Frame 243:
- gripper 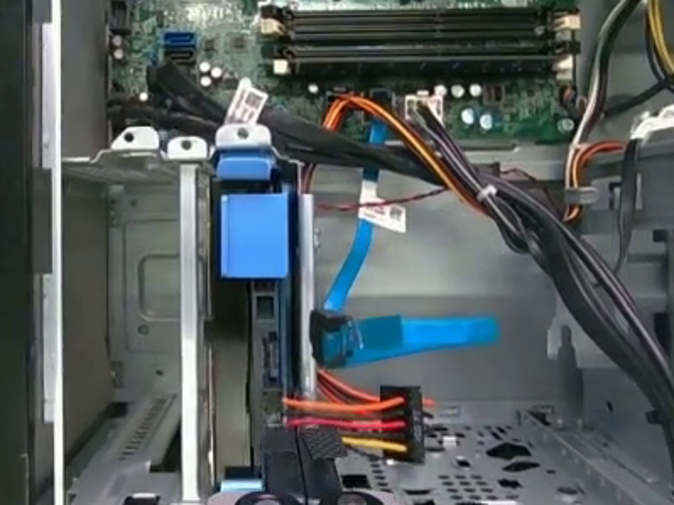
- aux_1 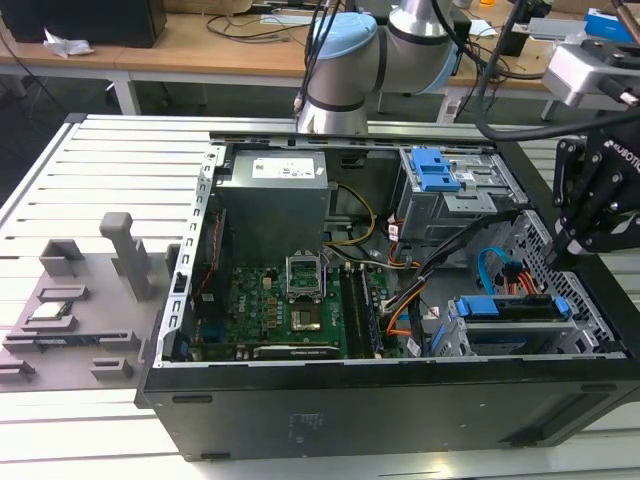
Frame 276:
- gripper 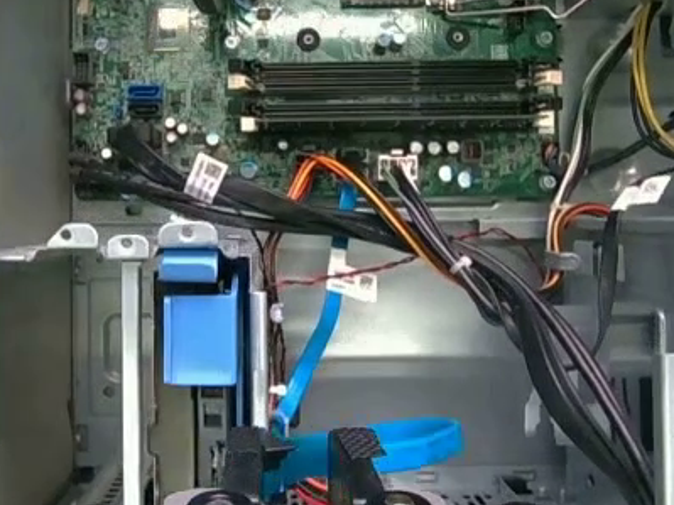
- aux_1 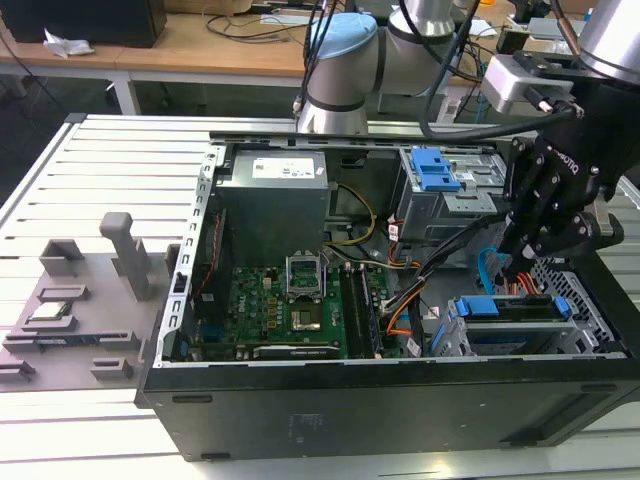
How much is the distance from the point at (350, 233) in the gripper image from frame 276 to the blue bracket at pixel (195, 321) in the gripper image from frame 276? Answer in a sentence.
A straight line from the point at (350, 233) in the gripper image from frame 276 to the blue bracket at pixel (195, 321) in the gripper image from frame 276 would be 108 mm long.
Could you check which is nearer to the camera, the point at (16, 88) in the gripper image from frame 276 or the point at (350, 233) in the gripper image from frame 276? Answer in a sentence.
Weighing the point at (16, 88) in the gripper image from frame 276 against the point at (350, 233) in the gripper image from frame 276 for camera distance, the nearer is the point at (16, 88) in the gripper image from frame 276.
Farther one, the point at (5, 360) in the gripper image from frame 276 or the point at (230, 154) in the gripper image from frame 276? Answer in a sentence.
Depth comparison of the point at (5, 360) in the gripper image from frame 276 and the point at (230, 154) in the gripper image from frame 276: the farther is the point at (230, 154) in the gripper image from frame 276.
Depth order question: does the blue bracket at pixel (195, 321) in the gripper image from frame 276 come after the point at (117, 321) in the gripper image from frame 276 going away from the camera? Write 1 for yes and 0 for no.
0
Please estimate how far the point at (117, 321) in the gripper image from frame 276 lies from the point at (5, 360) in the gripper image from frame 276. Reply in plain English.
Straight-line distance, the point at (117, 321) in the gripper image from frame 276 to the point at (5, 360) in the gripper image from frame 276: 99 mm.
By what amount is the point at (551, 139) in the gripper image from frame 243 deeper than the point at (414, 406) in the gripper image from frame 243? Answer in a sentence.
The camera's distance to the point at (551, 139) in the gripper image from frame 243 is greater than its distance to the point at (414, 406) in the gripper image from frame 243 by 139 mm.
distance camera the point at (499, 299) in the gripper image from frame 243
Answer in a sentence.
Looking through the camera, the point at (499, 299) in the gripper image from frame 243 is about 381 mm away.
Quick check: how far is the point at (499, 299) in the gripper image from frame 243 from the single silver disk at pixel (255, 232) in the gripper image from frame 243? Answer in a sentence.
The distance separating the point at (499, 299) in the gripper image from frame 243 and the single silver disk at pixel (255, 232) in the gripper image from frame 243 is roughly 207 mm.
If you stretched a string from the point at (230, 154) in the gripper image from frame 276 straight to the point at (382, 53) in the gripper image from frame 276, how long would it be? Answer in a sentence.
Between the point at (230, 154) in the gripper image from frame 276 and the point at (382, 53) in the gripper image from frame 276, the distance is 92 mm.
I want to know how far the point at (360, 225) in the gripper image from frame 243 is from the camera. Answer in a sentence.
From where the picture was taken, the point at (360, 225) in the gripper image from frame 243 is about 304 mm away.
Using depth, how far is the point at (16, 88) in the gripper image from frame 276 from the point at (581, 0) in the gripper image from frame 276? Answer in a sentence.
The estimated distance from the point at (581, 0) in the gripper image from frame 276 to the point at (16, 88) in the gripper image from frame 276 is 255 mm.
